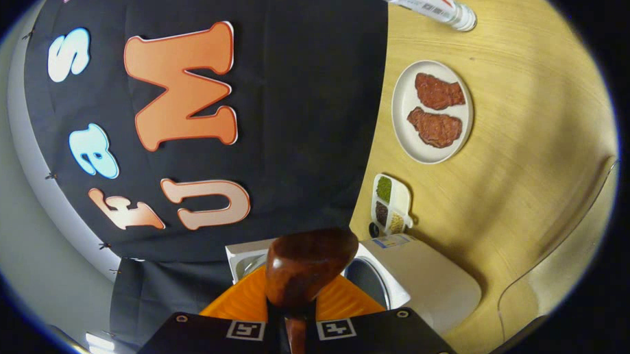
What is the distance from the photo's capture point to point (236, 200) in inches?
29.11

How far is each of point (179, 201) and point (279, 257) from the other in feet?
2.486

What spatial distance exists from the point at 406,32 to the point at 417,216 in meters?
0.477

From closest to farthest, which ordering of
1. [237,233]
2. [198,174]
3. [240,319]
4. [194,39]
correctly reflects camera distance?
[240,319] < [194,39] < [198,174] < [237,233]

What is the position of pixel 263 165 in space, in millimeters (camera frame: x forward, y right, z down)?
(661, -157, -40)

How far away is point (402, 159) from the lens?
516 mm

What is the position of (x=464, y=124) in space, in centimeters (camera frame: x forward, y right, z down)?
(29.4, 25.1, -9.0)

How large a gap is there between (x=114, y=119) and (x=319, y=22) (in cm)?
66.3

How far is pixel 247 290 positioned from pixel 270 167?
1.939 ft

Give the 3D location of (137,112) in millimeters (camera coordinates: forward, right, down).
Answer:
(432, -480, -195)

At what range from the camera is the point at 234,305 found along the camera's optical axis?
8.4cm

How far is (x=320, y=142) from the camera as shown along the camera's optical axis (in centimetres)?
65.9

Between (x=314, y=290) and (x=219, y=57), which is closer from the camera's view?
(x=314, y=290)

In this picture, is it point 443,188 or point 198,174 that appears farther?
point 198,174

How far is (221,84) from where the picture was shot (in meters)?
0.463

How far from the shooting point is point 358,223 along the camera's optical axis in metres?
0.768

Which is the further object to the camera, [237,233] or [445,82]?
[237,233]

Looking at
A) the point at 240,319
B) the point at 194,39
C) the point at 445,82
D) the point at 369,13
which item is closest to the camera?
the point at 240,319

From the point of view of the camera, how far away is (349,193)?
0.844 metres

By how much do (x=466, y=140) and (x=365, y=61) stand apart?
379 millimetres

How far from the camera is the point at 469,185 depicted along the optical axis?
1.055 feet

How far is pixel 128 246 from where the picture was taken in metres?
0.787

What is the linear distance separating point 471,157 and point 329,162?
467mm
